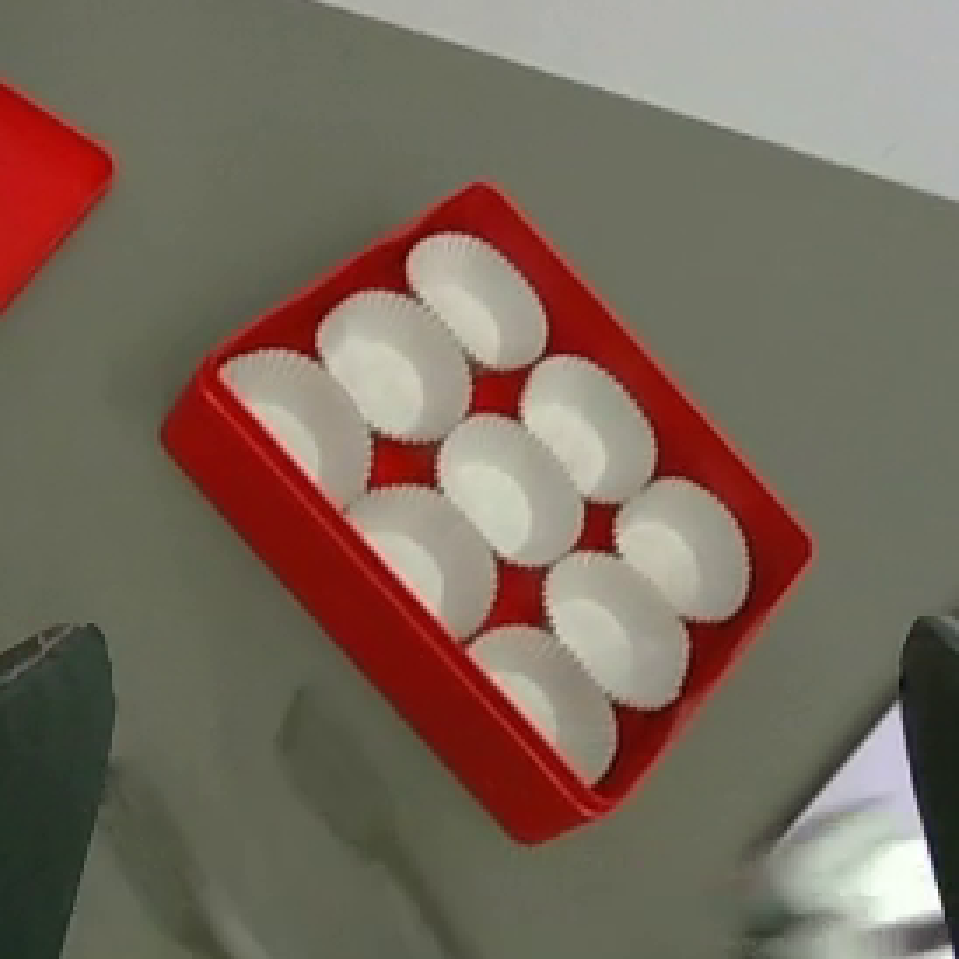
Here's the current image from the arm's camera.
Could you tell me the width of the white paper cup near 393,355? No need to be exact.
About 0.07 metres

How far is the red box near 449,701 from the white paper cup near 393,355? No need to be exact.
About 0.17 metres

